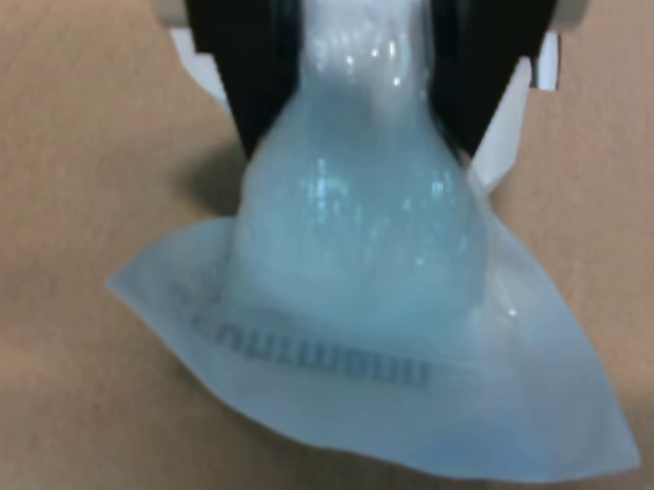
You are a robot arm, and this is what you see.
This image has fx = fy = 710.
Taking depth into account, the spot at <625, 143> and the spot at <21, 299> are 0.113 m apart.
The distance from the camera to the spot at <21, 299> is 0.116 m.
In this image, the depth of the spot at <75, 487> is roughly 0.100 m.
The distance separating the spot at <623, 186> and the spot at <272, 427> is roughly 0.078 m.
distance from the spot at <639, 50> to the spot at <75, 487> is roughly 0.138 m
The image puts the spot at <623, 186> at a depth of 0.132 m.
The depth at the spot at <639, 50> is 0.154 m.
